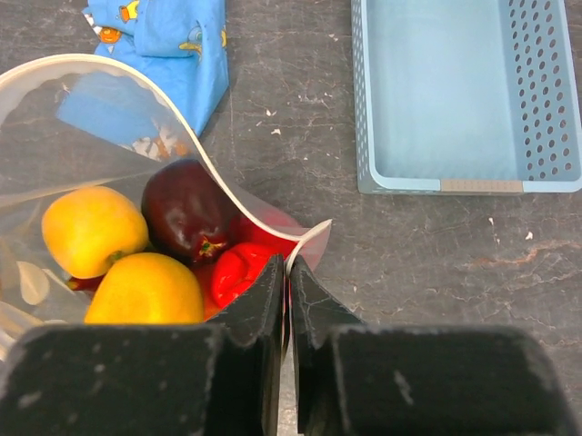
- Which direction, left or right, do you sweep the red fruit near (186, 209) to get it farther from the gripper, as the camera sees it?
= left
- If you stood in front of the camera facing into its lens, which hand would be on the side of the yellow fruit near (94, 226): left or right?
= right
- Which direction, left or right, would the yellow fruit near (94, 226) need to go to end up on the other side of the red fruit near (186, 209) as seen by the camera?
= right
